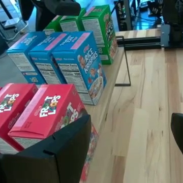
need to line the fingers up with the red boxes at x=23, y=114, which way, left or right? Left
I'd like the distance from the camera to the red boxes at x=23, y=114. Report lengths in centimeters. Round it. About 17 centimetres
